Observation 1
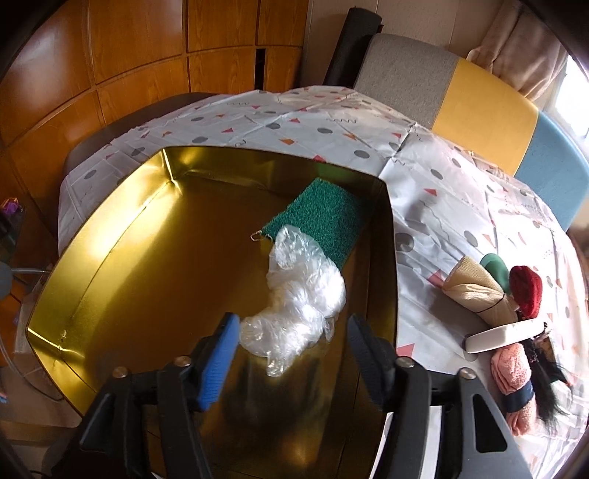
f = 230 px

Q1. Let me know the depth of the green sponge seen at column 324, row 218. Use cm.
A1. 19.6

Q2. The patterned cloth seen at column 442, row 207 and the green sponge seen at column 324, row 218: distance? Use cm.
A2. 22.9

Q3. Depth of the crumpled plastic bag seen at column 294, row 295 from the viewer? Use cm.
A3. 13.2

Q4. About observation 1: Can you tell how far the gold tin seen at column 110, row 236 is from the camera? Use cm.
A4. 19.0

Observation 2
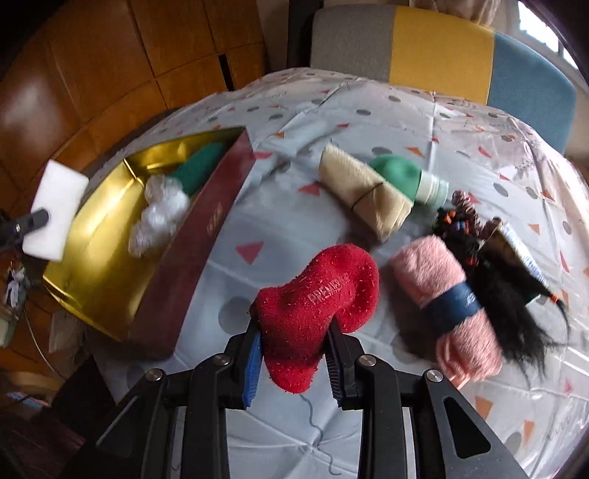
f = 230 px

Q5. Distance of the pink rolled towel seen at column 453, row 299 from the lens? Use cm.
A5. 12.7

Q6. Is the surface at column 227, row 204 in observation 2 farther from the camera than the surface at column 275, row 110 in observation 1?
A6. nope

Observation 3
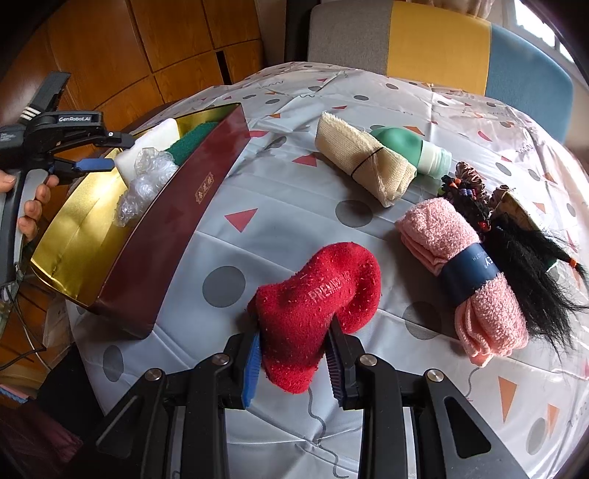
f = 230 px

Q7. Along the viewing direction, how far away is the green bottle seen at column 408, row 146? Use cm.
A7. 18.0

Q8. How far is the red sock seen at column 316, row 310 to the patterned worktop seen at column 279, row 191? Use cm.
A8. 13.0

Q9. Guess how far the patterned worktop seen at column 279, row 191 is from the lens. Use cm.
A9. 19.8

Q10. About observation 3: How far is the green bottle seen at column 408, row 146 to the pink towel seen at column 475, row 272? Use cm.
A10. 13.9

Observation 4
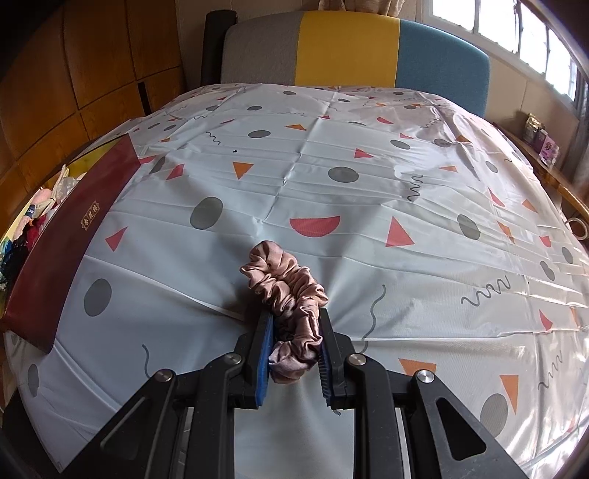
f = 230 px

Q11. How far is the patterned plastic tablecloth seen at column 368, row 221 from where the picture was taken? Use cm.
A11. 17.2

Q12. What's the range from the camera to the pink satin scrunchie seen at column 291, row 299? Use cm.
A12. 11.5

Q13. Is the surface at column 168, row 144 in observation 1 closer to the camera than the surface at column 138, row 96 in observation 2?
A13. yep

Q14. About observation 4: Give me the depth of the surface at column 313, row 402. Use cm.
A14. 9.5

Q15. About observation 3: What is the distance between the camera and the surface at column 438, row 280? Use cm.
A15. 12.7

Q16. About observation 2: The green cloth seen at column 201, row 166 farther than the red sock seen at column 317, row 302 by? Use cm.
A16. 14.3

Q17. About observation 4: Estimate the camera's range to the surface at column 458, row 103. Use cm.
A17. 50.7

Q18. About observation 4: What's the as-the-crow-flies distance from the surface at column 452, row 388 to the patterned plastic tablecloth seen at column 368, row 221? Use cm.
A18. 13.6

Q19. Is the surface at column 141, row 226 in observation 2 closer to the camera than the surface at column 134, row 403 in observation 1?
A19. nope

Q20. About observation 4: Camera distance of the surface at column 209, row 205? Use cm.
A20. 18.2

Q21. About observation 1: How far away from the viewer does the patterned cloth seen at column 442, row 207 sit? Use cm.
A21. 29.0

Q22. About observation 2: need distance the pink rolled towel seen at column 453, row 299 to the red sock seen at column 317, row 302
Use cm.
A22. 10.3

